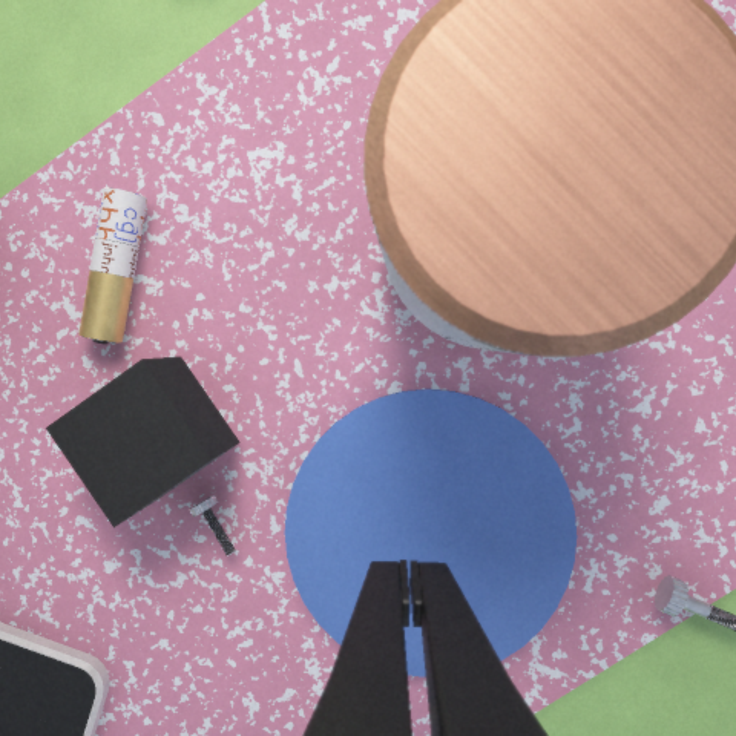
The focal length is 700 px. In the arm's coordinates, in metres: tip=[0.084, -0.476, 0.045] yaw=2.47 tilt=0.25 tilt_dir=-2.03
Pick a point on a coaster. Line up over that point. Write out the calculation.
Coaster: pixel (433, 508)
Going straight down, the gripper lands at: (408, 500)
Gap right in the picture ≈ 0.008 m
Gap up in the picture ≈ -0.002 m
Picture right, in the arm's axes = (cos(yaw), sin(yaw)) = (cos(2.47), sin(2.47)) = (-0.783, 0.622)
Picture up, in the arm's axes = (-sin(yaw), cos(yaw)) = (-0.622, -0.783)
Move = gap right × picture right + gap up × picture up = 0.008 × (-0.783, 0.622) + (-0.002) × (-0.622, -0.783) = (-0.005, 0.007) m
Goal = tip + move = (0.084, -0.476) + (-0.005, 0.007) = (0.079, -0.469) m
Distance to move = √((-0.005)² + 0.007²) = 0.009 m
Lined up before moving (within 0.02 m)? 0.009 < 0.02, so yes
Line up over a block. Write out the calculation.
Block: pixel (141, 436)
Going straight down, the gripper lands at: (408, 500)
Gap right in the picture ≈ -0.079 m
Gap up in the picture ≈ 0.024 m
Picture right, in the arm's axes = (cos(yaw), sin(yaw)) = (cos(2.47), sin(2.47)) = (-0.783, 0.622)
Picture up, in the arm's axes = (-sin(yaw), cos(yaw)) = (-0.622, -0.783)
Move = gap right × picture right + gap up × picture up = -0.079 × (-0.783, 0.622) + 0.024 × (-0.622, -0.783) = (0.047, -0.068) m
Goal = tip + move = (0.084, -0.476) + (0.047, -0.068) = (0.131, -0.544) m
Distance to move = √(0.047² + (-0.068)²) = 0.083 m
Lined up before moving (within 0.02 m)? 0.083 ≥ 0.02, so no
